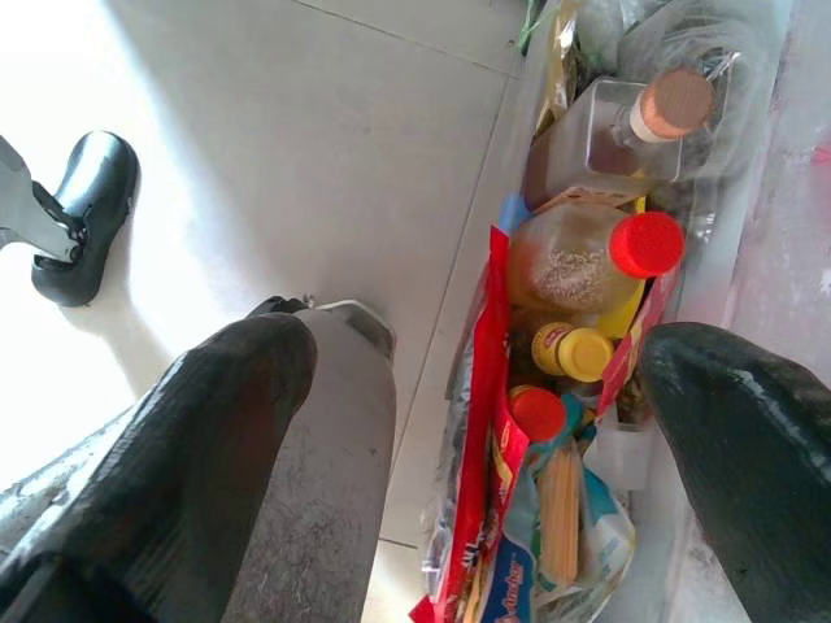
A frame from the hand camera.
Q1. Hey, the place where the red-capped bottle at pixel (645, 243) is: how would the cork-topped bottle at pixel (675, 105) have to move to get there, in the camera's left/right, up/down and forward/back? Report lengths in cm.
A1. 1.1 cm left, 7.5 cm down, 1.5 cm forward.

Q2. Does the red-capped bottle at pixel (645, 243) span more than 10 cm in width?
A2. No.

